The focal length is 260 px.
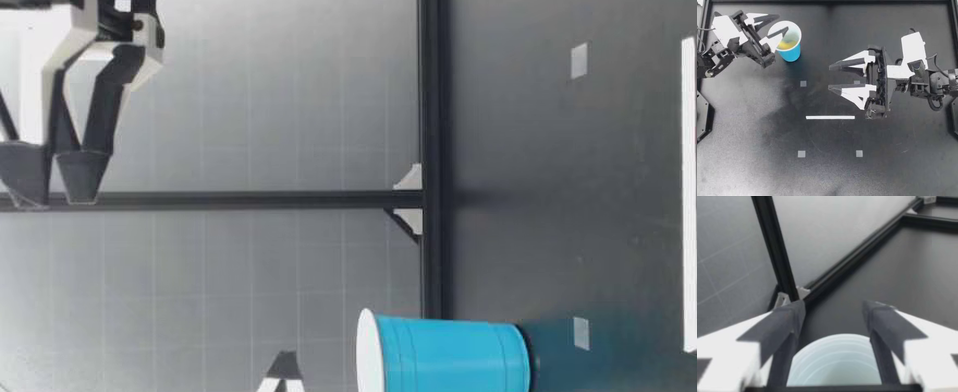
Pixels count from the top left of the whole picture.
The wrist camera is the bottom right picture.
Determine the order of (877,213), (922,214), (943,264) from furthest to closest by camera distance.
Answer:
(922,214) → (877,213) → (943,264)

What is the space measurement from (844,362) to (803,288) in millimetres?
182

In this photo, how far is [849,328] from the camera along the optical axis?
1.262 feet

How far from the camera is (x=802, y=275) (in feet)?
1.492

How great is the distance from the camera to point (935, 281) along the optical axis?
17.55 inches

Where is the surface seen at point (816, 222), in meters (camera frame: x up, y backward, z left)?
(0.120, -0.441, 0.033)

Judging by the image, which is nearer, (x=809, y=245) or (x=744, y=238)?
(x=744, y=238)

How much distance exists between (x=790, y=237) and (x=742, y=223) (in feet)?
0.282

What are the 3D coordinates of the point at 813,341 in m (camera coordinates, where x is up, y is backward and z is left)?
(-0.070, -0.376, 0.032)

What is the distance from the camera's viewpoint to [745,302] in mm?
384

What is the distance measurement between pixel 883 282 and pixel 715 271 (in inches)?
10.75

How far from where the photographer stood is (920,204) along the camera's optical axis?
0.723 meters

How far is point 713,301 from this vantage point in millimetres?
342

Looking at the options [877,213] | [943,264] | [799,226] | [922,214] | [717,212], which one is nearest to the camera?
[717,212]

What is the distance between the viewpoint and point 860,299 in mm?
435

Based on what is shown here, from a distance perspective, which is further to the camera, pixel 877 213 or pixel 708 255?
pixel 877 213

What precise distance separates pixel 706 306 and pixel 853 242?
1.051ft

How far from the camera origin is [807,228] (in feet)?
1.408

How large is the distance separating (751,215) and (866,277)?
23.1 centimetres

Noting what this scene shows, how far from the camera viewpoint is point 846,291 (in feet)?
1.503

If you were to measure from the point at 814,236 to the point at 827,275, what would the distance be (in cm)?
7.9

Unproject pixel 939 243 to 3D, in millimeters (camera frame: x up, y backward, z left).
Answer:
(104, -547, -219)

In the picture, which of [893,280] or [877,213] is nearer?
[893,280]
